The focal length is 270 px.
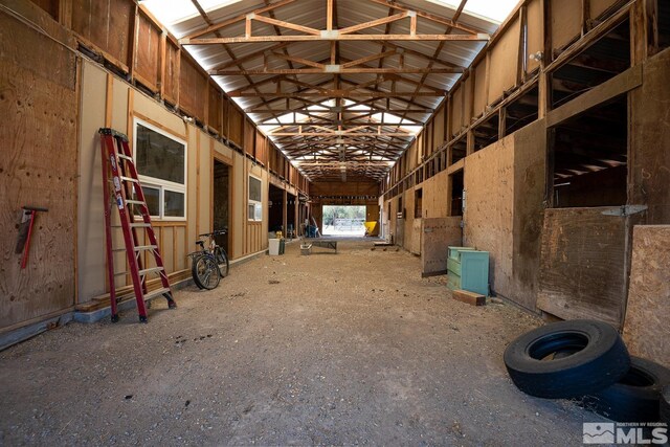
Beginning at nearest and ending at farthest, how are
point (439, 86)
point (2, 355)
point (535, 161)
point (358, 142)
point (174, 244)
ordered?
1. point (2, 355)
2. point (535, 161)
3. point (174, 244)
4. point (439, 86)
5. point (358, 142)

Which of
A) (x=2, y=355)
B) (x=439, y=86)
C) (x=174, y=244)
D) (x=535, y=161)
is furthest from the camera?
(x=439, y=86)

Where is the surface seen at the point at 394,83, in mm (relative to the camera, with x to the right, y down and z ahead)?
(1517, -3599, 7000)

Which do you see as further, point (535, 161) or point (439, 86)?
point (439, 86)

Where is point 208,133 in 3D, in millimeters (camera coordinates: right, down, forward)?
(-2740, -1955, 5926)

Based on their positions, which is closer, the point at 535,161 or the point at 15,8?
the point at 15,8

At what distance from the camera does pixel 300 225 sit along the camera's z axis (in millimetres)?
18672

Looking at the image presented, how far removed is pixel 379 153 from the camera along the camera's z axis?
14.4 meters

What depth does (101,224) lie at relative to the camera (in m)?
3.32

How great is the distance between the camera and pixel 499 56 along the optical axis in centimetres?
462

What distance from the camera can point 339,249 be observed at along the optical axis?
1141cm

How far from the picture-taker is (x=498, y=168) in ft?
14.1

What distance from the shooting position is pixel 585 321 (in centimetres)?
203

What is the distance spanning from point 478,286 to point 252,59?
21.5 feet

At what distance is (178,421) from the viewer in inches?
62.9

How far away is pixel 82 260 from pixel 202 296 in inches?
63.0

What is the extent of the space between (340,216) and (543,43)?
39.0 m

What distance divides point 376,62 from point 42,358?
7924 mm

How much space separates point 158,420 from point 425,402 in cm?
164

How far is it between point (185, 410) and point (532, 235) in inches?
159

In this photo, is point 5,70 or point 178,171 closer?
point 5,70

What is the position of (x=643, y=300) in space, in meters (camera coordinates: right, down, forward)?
(2.23, 0.56, 1.98)

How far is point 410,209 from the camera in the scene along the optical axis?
35.0 feet
